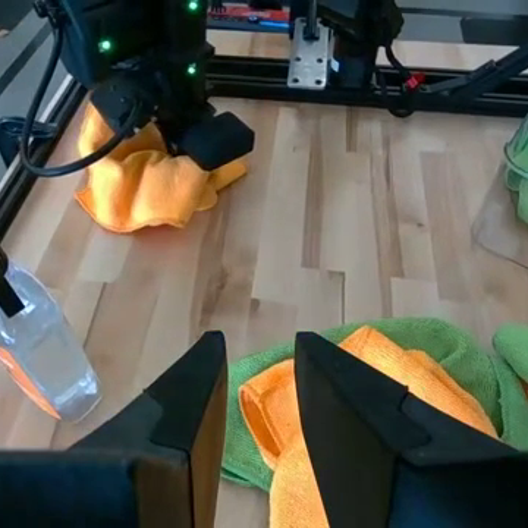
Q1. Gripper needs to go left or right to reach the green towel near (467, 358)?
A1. right

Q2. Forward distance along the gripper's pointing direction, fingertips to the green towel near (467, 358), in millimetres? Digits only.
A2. 224

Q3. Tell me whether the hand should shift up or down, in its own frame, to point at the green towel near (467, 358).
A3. down

